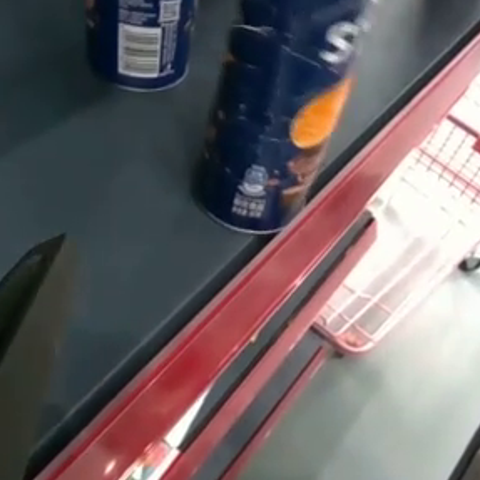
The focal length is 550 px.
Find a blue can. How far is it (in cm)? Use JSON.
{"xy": [137, 2], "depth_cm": 30.8}
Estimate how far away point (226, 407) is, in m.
0.684
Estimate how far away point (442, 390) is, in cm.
143.7
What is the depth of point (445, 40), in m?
0.459
